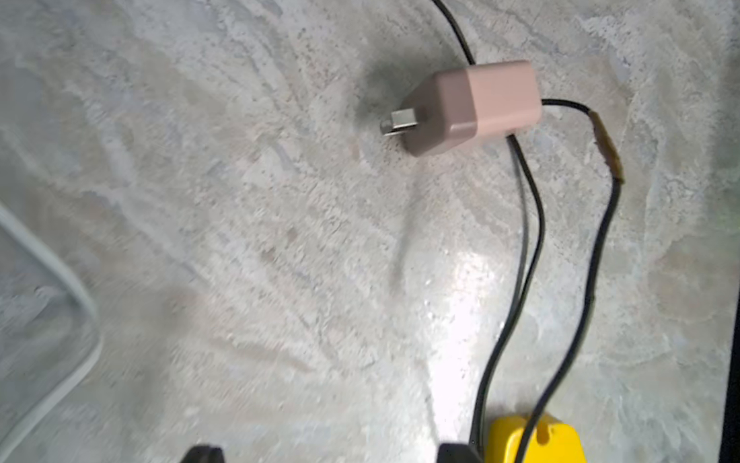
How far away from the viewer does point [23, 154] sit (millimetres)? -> About 172 millimetres
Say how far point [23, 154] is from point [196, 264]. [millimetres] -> About 82 millimetres
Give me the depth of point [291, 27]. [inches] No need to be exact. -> About 8 inches
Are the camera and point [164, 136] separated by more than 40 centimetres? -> No
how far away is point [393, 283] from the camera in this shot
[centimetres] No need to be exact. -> About 21 centimetres
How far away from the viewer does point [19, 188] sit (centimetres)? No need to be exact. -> About 17 centimetres
